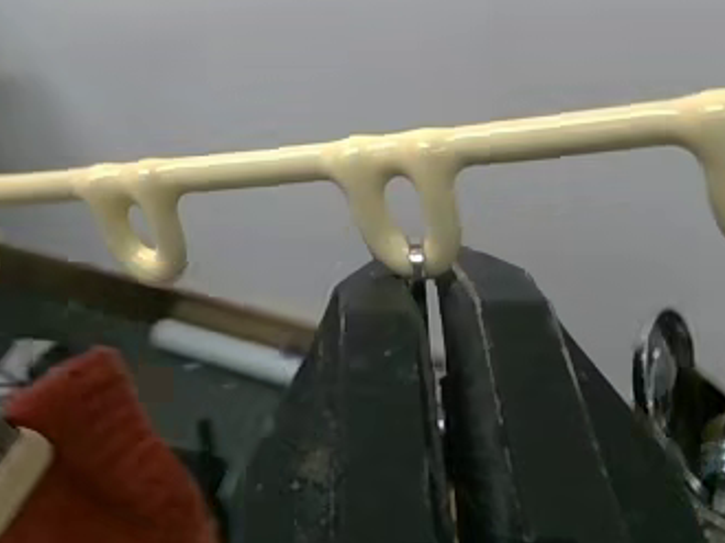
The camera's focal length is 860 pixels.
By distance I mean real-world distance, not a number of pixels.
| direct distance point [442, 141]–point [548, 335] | 2.5 cm |
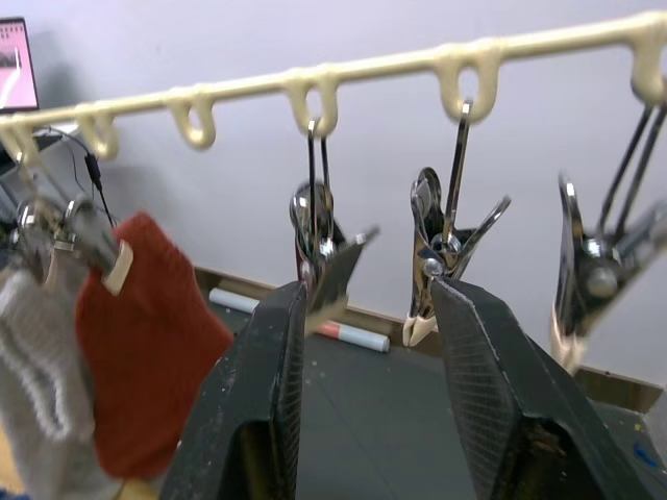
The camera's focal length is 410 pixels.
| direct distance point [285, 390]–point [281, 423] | 0.6 cm |
